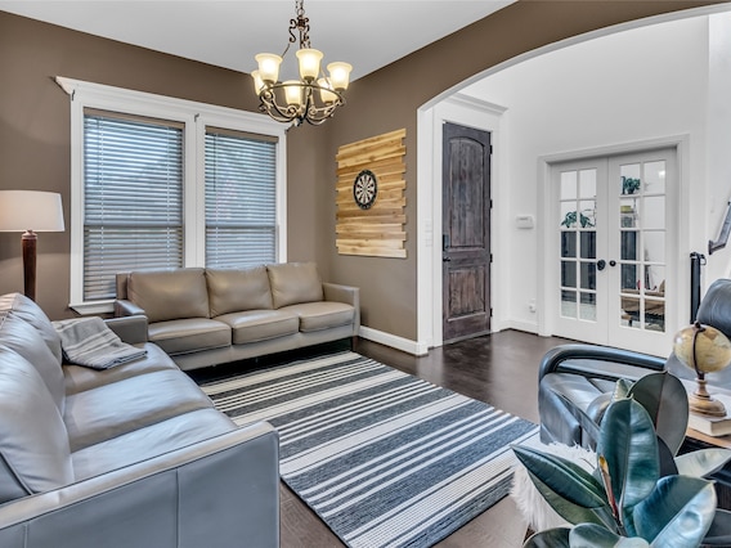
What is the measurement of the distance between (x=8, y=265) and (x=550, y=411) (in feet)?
13.6

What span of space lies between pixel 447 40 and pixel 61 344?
386 centimetres

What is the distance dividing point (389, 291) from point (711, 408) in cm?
331

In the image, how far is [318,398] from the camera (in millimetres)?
3053

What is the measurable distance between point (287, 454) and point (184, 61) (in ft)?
12.9

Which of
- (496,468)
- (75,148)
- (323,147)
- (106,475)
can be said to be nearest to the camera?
(106,475)

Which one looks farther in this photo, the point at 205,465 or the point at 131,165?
the point at 131,165

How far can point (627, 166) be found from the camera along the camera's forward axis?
433 cm

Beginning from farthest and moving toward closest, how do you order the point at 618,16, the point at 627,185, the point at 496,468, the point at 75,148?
the point at 627,185, the point at 75,148, the point at 618,16, the point at 496,468

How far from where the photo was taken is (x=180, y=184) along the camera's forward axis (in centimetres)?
411

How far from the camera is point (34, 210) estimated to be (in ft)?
9.32

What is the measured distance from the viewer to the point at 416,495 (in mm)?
1922

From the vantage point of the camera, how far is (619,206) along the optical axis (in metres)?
4.41

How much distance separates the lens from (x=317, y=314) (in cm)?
397

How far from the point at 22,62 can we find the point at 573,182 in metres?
5.49

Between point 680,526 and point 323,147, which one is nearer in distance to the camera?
point 680,526

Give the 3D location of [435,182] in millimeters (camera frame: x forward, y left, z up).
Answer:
(4463, -756, 1001)

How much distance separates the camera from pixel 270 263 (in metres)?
4.73

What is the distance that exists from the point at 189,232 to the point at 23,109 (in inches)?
64.6

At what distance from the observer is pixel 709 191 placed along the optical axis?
12.4 ft

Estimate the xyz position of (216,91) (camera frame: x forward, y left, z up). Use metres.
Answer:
(4.30, 1.60, 1.95)

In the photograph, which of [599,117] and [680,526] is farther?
[599,117]

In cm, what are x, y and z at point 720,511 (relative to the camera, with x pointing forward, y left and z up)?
(55, -46, -31)
